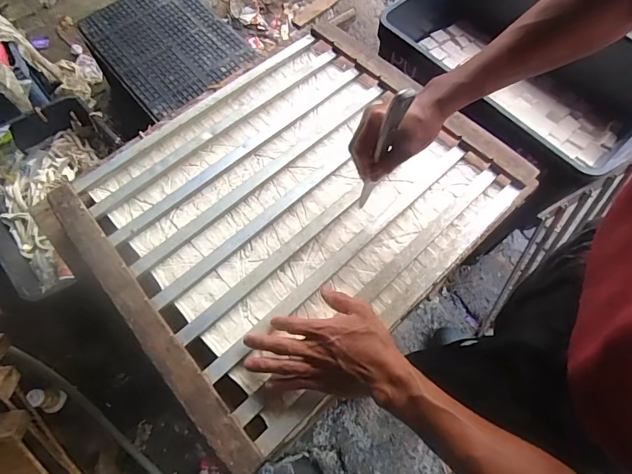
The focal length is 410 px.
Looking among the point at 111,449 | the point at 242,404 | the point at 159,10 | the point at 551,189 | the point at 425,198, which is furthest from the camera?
the point at 159,10

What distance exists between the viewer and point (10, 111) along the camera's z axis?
4.351 ft

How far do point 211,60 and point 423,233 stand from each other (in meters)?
1.070

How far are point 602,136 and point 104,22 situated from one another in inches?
62.08

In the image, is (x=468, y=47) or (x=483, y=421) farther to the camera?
(x=468, y=47)

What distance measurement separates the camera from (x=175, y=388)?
0.494 meters

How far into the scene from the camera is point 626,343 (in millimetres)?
312

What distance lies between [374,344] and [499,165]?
14.10 inches

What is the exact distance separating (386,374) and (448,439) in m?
0.081

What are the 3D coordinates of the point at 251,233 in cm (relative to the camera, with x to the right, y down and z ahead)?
(-9.5, -0.7, 59.4)

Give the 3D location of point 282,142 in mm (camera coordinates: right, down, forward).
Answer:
(-57, -161, 679)

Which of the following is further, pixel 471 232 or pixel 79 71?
pixel 79 71

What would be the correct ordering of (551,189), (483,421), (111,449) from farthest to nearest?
(111,449)
(551,189)
(483,421)

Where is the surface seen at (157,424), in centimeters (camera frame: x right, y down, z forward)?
(-46.3, 54.3, 122.5)

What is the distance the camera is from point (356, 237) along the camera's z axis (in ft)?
1.939

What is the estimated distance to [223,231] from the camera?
60.5cm

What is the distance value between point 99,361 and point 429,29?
1.416 m

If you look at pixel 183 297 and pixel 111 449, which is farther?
pixel 111 449

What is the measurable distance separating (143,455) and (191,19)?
1336 mm

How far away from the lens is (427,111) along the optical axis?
18.33 inches

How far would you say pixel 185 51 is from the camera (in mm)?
1306

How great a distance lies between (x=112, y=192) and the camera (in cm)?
64.1

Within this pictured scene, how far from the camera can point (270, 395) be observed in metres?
0.509
